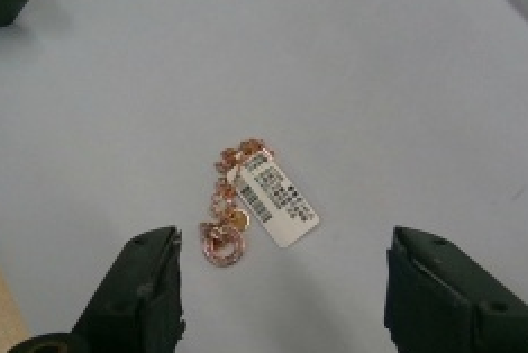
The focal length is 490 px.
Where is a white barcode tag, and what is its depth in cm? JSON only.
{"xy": [279, 205], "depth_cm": 15.4}
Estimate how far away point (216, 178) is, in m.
0.159
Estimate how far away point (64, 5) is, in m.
0.177
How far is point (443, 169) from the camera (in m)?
0.157
